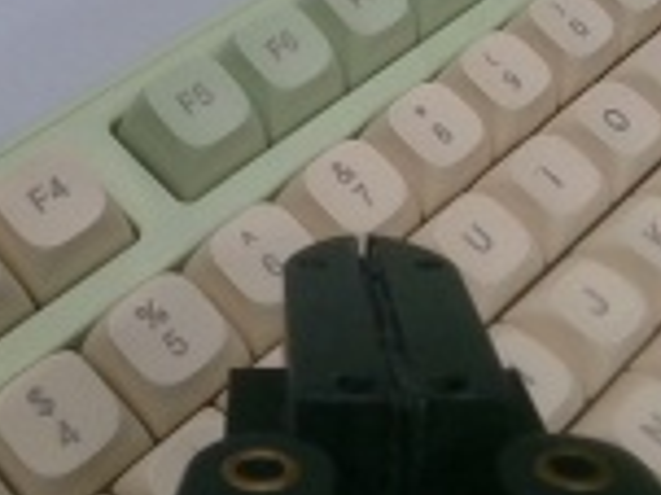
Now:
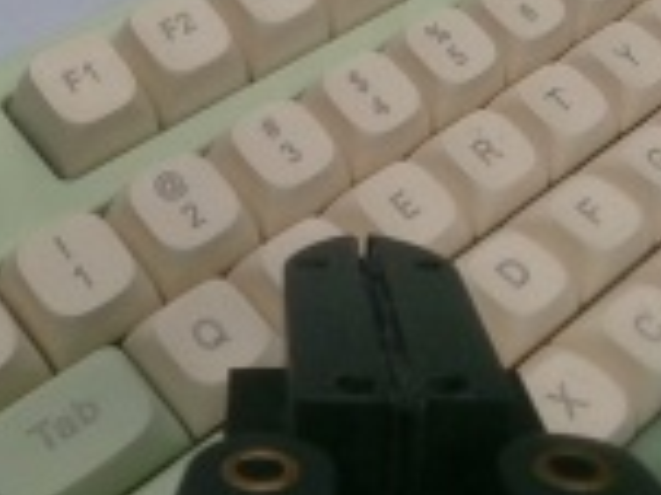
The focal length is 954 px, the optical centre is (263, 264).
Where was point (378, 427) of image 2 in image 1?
on the gripper
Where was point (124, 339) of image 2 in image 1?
out of view
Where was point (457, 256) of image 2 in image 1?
out of view
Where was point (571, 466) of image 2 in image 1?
on the gripper
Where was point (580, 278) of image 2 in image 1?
out of view
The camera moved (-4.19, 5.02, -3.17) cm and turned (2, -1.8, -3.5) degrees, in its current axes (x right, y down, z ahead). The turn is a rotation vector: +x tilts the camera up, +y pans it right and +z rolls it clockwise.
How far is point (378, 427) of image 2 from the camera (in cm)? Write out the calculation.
Same point in image 1: it moves with the camera, so can't triangulate
Depth ≈ 7.5 cm
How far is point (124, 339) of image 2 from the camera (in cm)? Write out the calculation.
Same point in image 1: out of view, so can't triangulate
Depth ≈ 13.5 cm
